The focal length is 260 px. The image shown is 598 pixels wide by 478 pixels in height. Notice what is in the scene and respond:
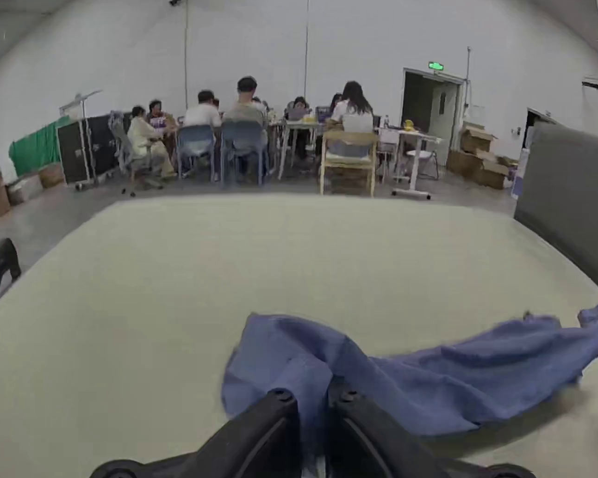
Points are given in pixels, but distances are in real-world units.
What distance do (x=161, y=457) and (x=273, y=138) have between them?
3.551 m

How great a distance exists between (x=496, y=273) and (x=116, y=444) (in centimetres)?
87.2

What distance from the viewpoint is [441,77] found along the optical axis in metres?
4.708

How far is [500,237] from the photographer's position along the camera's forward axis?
792mm

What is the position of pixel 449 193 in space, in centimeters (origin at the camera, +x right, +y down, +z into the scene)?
(215.3, -71.3, 338.5)

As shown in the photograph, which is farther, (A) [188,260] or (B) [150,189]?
(B) [150,189]

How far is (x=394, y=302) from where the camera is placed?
1.595ft

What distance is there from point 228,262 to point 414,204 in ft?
2.726

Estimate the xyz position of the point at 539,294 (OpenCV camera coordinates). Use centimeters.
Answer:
(62.7, 12.8, 48.3)

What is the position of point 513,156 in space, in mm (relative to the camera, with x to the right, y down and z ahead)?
(5667, -2420, 5317)

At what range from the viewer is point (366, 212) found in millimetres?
943

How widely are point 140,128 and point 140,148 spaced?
335 millimetres

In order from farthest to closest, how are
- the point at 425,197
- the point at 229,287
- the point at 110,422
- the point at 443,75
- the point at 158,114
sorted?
the point at 443,75
the point at 158,114
the point at 425,197
the point at 229,287
the point at 110,422

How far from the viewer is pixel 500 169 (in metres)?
4.071

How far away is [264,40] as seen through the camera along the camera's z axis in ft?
14.789

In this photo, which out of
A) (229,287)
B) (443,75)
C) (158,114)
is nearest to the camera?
(229,287)

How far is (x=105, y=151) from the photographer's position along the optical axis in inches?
160.17

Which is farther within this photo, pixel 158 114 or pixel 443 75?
pixel 443 75

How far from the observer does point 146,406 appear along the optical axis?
27.6cm

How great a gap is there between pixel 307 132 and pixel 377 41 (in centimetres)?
288.3

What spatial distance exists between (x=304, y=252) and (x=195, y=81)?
591.3 cm

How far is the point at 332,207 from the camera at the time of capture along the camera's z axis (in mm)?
980
